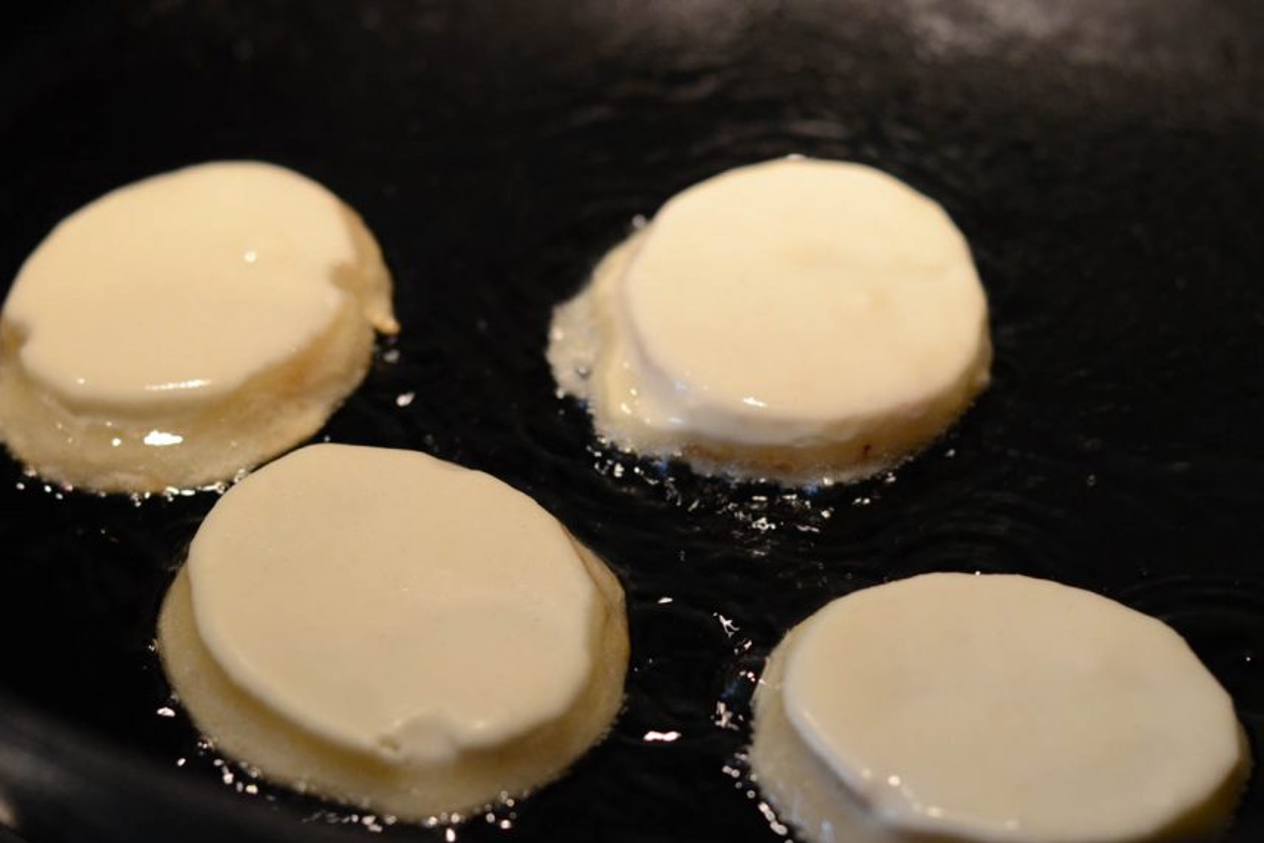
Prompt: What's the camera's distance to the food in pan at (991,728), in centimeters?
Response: 33.3 centimeters.

